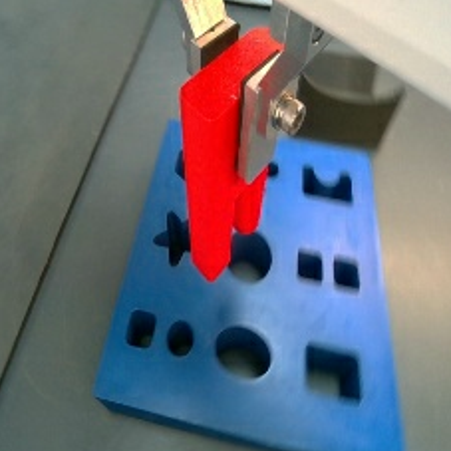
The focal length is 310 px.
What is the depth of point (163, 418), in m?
0.237
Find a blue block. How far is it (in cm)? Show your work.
Position in the image: (297, 356)
Edges: (128, 267), (387, 312)
Size in the image = sqrt((387 - 128)**2 + (312 - 267)**2) = 263 px
True size ~ 22.6 cm
Depth = focal length * true size / size in the image = 310 * 22.6 / 263 = 26.6 cm
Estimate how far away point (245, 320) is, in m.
0.259
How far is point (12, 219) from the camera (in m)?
0.309
